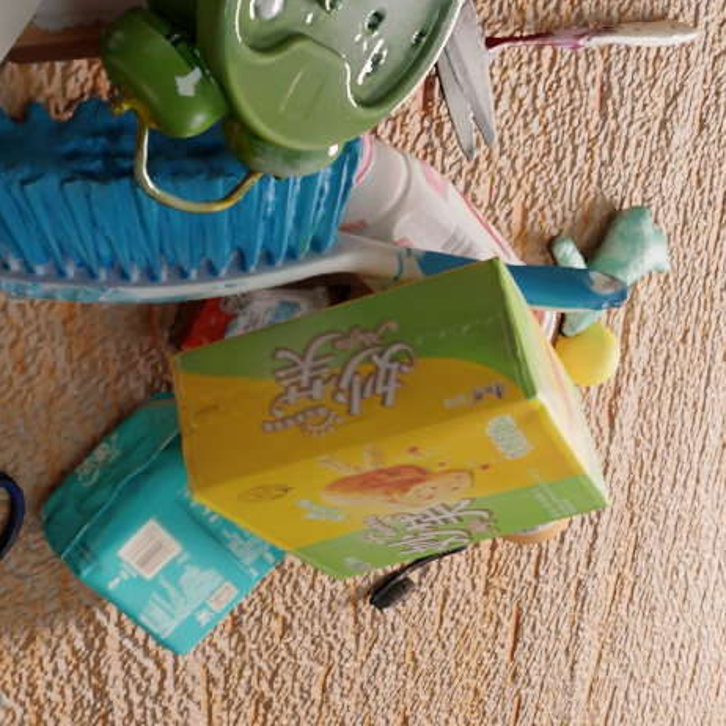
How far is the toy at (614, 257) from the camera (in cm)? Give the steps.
Edges: (647, 207), (563, 334)
Real span across the view ~ 9.2 cm
Span in the image = sqrt((647 - 563)**2 + (334 - 207)**2) = 152 px
Focal length ~ 1440 px
Depth = focal length * real span / span in the image = 1440 * 9.2 / 152 = 87.2 cm
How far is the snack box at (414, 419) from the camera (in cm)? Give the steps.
Edges: (189, 492), (570, 377)
Real span across the view ~ 19.1 cm
Span in the image = sqrt((570 - 189)**2 + (492 - 377)**2) = 398 px
Depth = focal length * real span / span in the image = 1440 * 19.1 / 398 = 69.1 cm
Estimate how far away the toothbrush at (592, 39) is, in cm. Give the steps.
Edges: (485, 43), (698, 31)
Real span across the view ~ 11.3 cm
Span in the image = sqrt((698 - 485)**2 + (43 - 31)**2) = 213 px
Depth = focal length * real span / span in the image = 1440 * 11.3 / 213 = 76.4 cm
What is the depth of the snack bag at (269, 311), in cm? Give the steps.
Edges: (167, 340), (352, 284)
Real span across the view ~ 9.4 cm
Span in the image = sqrt((352 - 167)**2 + (340 - 284)**2) = 193 px
Depth = focal length * real span / span in the image = 1440 * 9.4 / 193 = 70.1 cm
